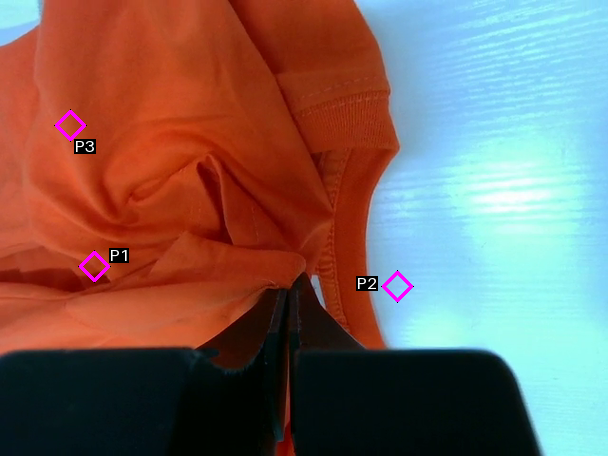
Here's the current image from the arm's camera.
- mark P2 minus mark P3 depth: 4.3 centimeters
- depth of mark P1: 20.8 centimeters
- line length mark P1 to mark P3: 8.6 centimeters
